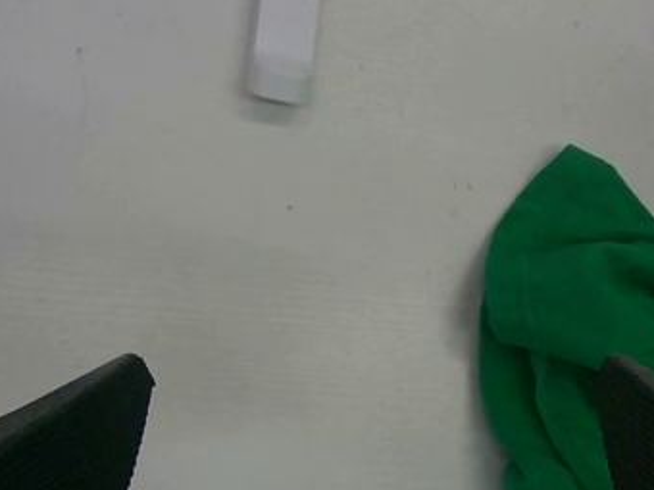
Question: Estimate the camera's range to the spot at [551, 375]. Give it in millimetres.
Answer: about 336 millimetres

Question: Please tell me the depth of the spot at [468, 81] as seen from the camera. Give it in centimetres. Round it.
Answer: about 41 centimetres

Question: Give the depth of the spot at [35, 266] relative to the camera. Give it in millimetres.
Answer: about 348 millimetres

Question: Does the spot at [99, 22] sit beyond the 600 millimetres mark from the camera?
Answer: no

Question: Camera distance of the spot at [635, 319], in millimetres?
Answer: about 324 millimetres

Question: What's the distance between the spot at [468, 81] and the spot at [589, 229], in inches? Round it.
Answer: about 4 inches

